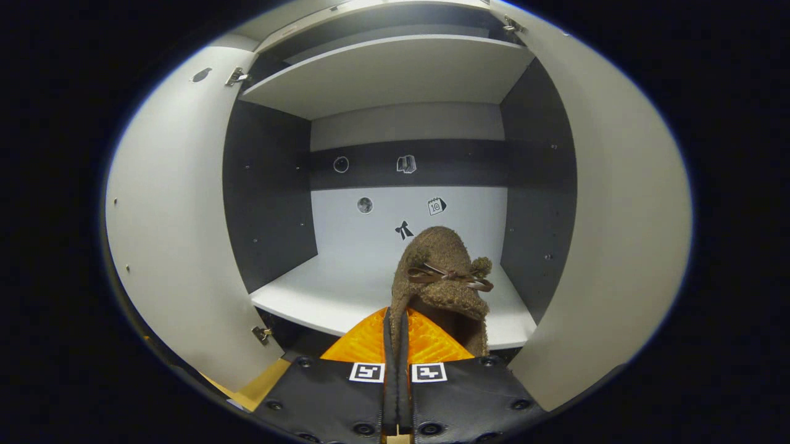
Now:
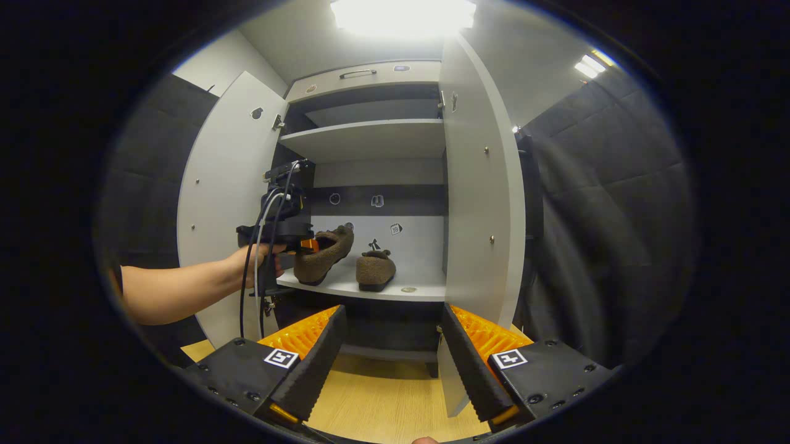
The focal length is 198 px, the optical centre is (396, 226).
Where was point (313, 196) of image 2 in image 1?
[309, 164]
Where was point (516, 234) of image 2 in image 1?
moved
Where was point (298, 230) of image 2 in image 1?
moved
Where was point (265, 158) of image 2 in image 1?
[215, 127]
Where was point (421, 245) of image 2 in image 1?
[475, 230]
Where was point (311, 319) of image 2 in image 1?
moved
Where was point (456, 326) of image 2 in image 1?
on the gripper
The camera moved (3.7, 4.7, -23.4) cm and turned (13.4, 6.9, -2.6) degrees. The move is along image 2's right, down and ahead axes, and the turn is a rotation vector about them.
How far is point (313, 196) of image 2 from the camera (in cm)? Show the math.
In image 1: (309, 164)
Lens distortion: too large to triangulate
Depth ≈ 70.0 cm
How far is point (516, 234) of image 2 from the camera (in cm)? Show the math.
In image 1: it moved, so can't triangulate
Depth ≈ 12.8 cm
